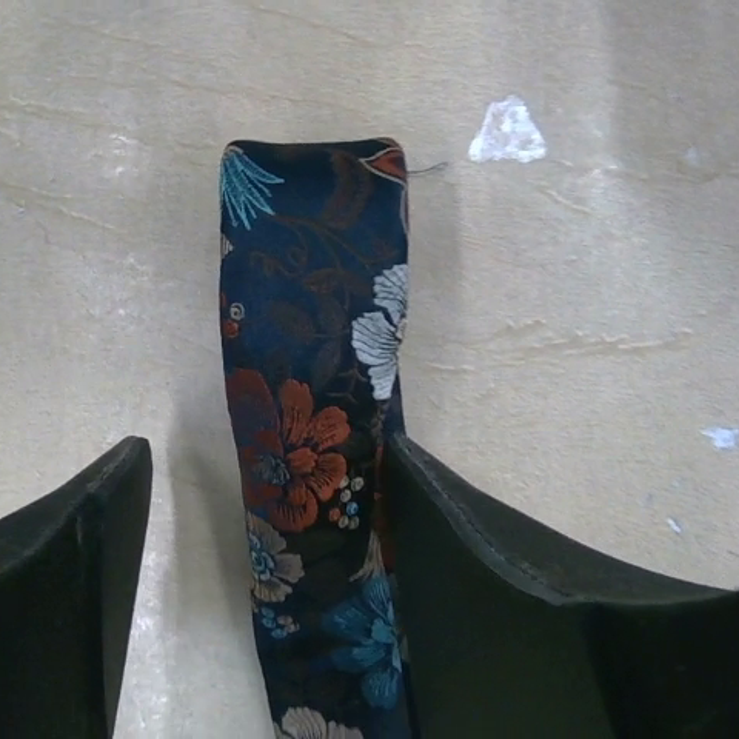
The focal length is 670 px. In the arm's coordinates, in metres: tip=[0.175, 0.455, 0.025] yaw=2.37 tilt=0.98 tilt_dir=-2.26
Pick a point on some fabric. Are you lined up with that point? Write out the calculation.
Fabric: at (311, 196)
Spot straight below the gripper: (265, 448)
Error right in the picture ≈ 0.013 m
Error up in the picture ≈ 0.044 m
Picture right, in the arm's axes = (cos(yaw), sin(yaw)) = (cos(2.37), sin(2.37)) = (-0.717, 0.697)
Picture up, in the arm's axes = (-sin(yaw), cos(yaw)) = (-0.697, -0.717)
Move = error right × picture right + error up × picture up = 0.013 × (-0.717, 0.697) + 0.044 × (-0.697, -0.717) = (-0.040, -0.022) m
New position = tip + move = (0.175, 0.455) + (-0.040, -0.022) = (0.135, 0.433) m
Distance to move = √((-0.040)² + (-0.022)²) = 0.046 m
Lined up (within 0.02 m)? 0.046 ≥ 0.02, so no
